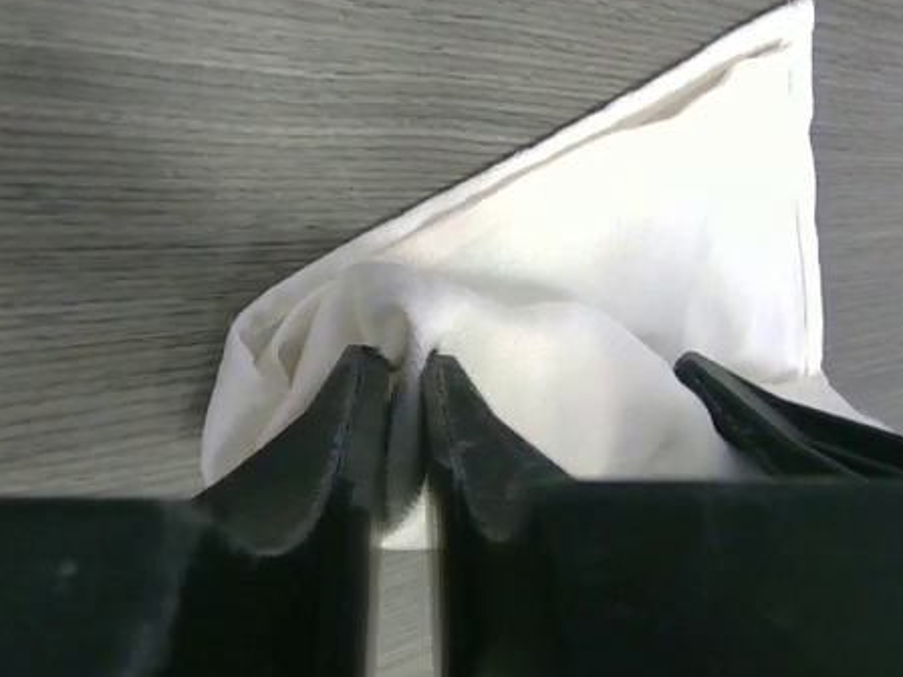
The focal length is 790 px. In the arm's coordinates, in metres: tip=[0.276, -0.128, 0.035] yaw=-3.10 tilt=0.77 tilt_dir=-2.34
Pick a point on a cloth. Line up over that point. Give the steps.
Cloth: at (643, 238)
Going straight down, the gripper lands at: (401, 365)
Offset right in the image: about 0.093 m
Offset up in the image: about 0.001 m
Image right, in the arm's axes = (cos(yaw), sin(yaw)) = (cos(-3.10), sin(-3.10)) = (-0.999, -0.042)
Image up, in the arm's axes = (-sin(yaw), cos(yaw)) = (0.042, -0.999)
Move = offset right * image right + offset up * image up = 0.093 * (-0.999, -0.042) + 0.001 * (0.042, -0.999) = (-0.093, -0.005) m
Goal = tip + move = (0.276, -0.128) + (-0.093, -0.005) = (0.183, -0.133) m
Distance to move = sqrt((-0.093)^2 + (-0.005)^2) = 0.093 m
Lined up before moving (within 0.02 m)? 0.093 >= 0.02, so no
